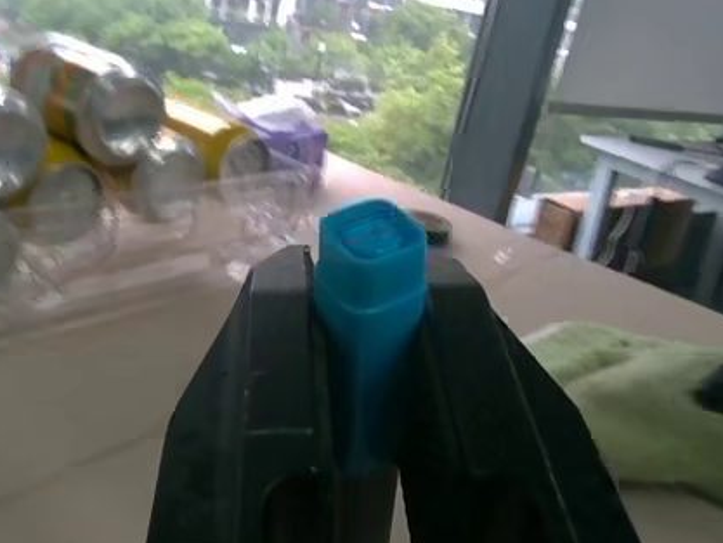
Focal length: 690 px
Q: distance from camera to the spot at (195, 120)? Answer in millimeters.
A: Looks like 449 mm.
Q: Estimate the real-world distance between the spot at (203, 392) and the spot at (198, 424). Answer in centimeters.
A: I get 0.4 cm.
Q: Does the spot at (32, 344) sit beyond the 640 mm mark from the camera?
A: Nope.
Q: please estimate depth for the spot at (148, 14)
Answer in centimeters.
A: 95.5 cm from the camera.
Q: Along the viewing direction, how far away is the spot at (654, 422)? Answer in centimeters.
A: 37.6 cm, roughly.
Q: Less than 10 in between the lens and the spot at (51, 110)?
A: Nope.
